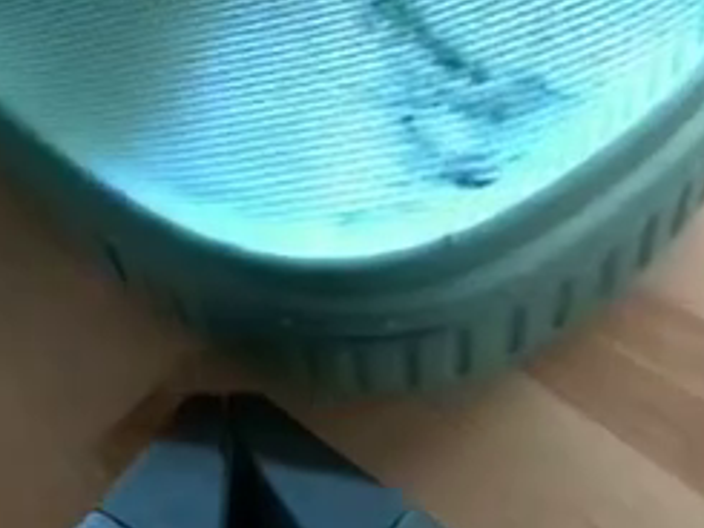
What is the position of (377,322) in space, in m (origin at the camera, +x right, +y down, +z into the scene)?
(0.002, 0.006, 0.097)

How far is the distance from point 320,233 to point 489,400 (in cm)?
3.4

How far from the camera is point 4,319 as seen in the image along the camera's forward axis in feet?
0.417

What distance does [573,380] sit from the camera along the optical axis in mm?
117

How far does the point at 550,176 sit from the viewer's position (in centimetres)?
9.7

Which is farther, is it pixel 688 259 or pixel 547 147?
pixel 688 259

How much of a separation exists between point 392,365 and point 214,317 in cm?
2.0

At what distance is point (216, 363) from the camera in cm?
12.2

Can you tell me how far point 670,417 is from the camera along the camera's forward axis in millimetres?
115

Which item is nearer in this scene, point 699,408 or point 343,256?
point 343,256

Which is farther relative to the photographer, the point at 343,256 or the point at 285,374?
the point at 285,374

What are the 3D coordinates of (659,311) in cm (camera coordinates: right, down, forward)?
(3.5, 0.6, 12.1)

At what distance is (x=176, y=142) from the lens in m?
0.108

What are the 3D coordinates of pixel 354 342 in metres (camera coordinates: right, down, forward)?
(0.000, 0.008, 0.100)

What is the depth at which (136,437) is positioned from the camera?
0.117 meters

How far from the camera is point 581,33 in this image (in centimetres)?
10.9

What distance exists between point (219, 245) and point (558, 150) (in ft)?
0.114

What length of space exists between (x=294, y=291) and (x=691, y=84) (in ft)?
0.145

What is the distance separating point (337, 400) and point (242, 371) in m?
0.013

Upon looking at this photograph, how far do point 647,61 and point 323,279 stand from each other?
4.1 centimetres

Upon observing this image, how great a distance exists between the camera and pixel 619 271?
10.7 centimetres
